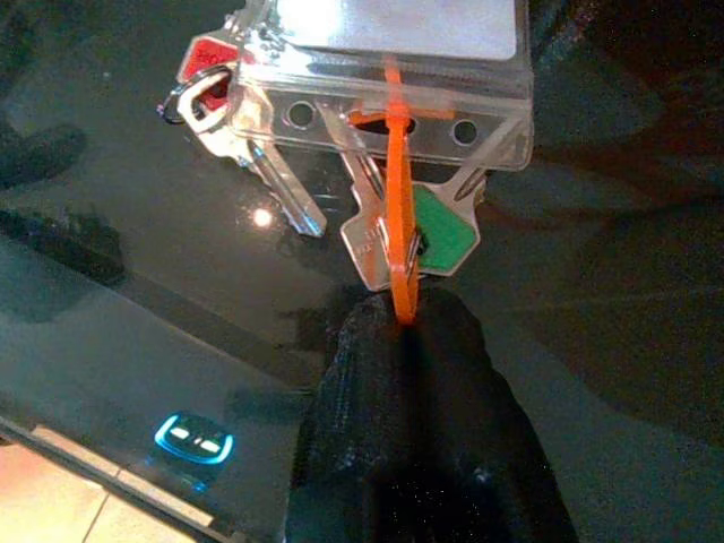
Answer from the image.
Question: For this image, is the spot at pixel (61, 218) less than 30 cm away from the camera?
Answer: yes

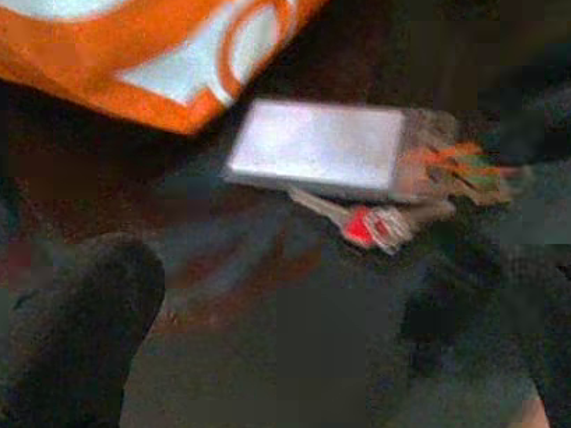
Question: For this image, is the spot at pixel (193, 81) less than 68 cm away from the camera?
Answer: yes

